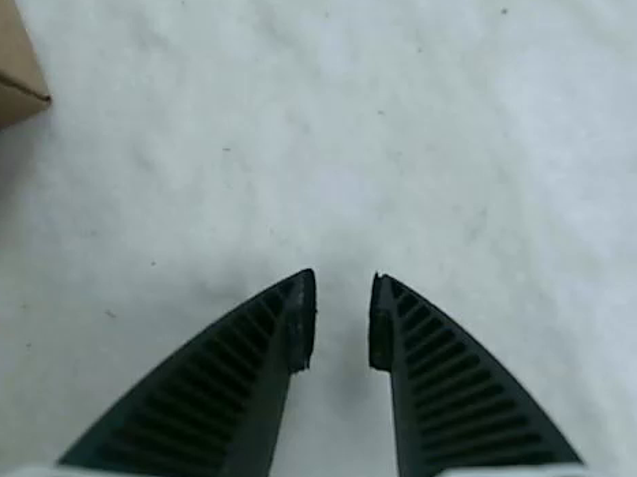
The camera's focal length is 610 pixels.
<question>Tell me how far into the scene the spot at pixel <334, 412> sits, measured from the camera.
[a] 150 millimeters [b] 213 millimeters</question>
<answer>[a]</answer>
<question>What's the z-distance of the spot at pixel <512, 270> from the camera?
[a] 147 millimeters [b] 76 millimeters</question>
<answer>[a]</answer>
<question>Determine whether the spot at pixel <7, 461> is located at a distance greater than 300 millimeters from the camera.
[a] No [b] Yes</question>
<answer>[a]</answer>
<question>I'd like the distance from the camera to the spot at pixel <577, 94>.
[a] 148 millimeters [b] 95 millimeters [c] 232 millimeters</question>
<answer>[a]</answer>
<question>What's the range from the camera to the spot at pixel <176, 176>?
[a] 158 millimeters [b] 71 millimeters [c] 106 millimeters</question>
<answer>[a]</answer>
